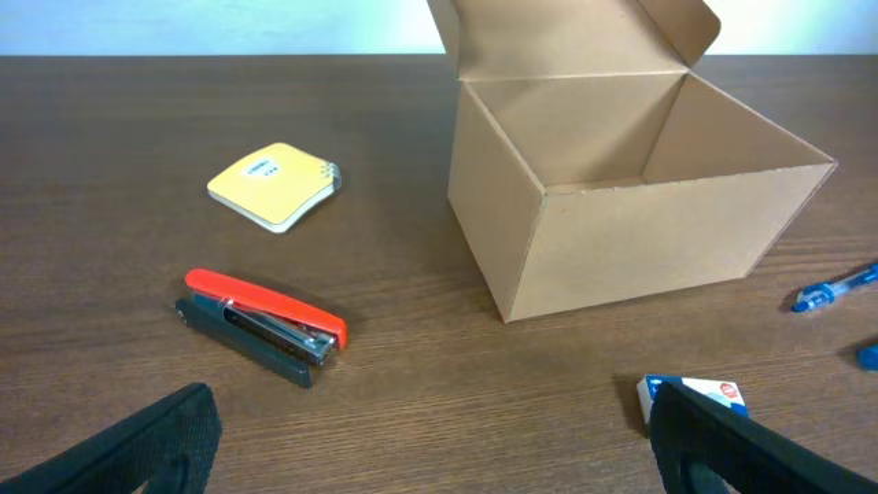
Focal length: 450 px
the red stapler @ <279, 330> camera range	24.8 centimetres.
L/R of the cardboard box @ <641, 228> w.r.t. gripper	Right.
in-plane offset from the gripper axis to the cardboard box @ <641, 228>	Right 11.5 centimetres; down 2.9 centimetres.
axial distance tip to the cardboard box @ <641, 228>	16.2 centimetres.
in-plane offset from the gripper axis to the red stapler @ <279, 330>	Left 8.9 centimetres; down 7.8 centimetres.
